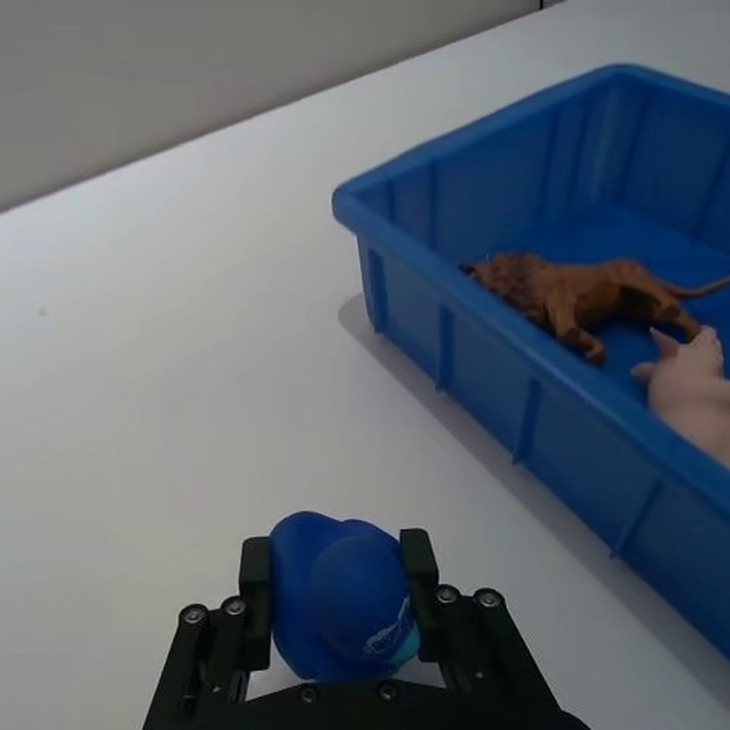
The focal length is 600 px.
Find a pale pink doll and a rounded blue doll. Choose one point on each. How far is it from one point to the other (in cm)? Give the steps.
Pale pink doll: at (710, 412), depth: about 19.6 cm
Rounded blue doll: at (335, 604), depth: about 14.5 cm
Difference across the image: about 13.4 cm
Depth difference = 19.6 - 14.5 = 5.1 cm
Total distance = sqrt(difference across the image^2 + depth difference^2) = sqrt(13.4^2 + 5.1^2) = 14.3 cm
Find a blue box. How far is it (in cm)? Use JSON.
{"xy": [545, 418], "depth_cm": 19.4}
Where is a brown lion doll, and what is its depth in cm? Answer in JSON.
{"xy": [583, 288], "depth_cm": 24.5}
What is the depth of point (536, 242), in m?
0.303
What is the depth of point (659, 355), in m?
0.249
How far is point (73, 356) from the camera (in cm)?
29.4
